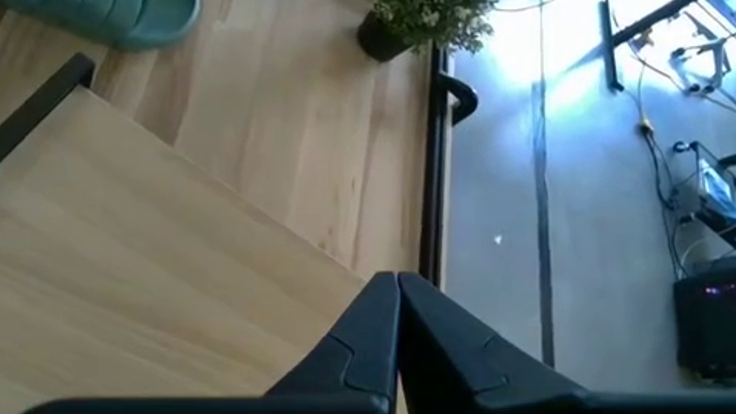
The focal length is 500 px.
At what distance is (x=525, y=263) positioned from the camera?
7.306 ft

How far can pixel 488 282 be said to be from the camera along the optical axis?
2056mm

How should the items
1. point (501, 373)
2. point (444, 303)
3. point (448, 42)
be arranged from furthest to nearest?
point (448, 42), point (444, 303), point (501, 373)

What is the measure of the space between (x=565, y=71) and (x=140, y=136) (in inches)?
121.08

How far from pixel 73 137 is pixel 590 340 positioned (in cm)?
242.9

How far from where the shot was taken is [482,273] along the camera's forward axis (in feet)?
6.743

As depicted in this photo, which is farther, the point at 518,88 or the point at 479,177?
the point at 518,88

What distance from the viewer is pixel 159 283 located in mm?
317

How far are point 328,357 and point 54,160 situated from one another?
305 mm

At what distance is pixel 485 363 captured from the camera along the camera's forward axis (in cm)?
6.7

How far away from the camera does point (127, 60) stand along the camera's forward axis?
50.4 centimetres

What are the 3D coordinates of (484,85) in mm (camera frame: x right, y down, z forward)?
(574, -601, 2503)

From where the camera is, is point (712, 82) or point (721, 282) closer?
point (721, 282)

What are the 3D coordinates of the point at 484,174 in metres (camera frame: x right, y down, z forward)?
(0.520, -0.144, 2.269)

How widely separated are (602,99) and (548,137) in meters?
0.770

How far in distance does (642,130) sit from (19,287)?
369.0 centimetres

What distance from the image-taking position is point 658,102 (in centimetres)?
355.1

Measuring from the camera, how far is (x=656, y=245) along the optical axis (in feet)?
9.678

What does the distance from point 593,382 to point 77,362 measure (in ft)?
7.792

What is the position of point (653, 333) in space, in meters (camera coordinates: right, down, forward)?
(1.487, 0.659, 2.640)

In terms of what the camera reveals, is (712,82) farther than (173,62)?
Yes

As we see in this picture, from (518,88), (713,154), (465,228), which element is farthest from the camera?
(713,154)

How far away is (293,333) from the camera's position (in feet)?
1.177
